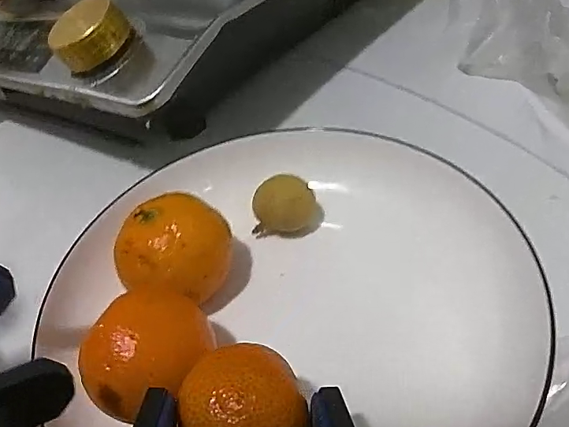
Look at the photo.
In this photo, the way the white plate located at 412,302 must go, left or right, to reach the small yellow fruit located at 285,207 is left.
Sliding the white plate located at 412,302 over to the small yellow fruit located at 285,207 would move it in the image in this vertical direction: up.
